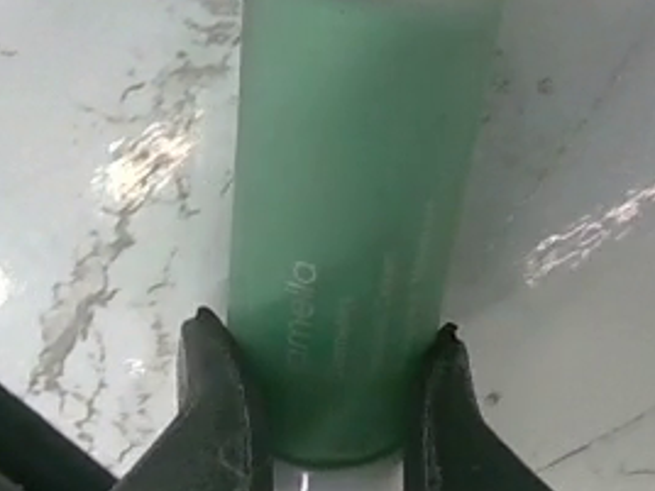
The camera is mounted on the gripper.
| farther target (the surface at (626, 208), the surface at (433, 108)) | The surface at (626, 208). |
| closer: the surface at (499, 394) or the surface at (360, 250) | The surface at (360, 250). |
| depth order the surface at (504, 489) vs the surface at (13, 147) - farther | The surface at (13, 147). |
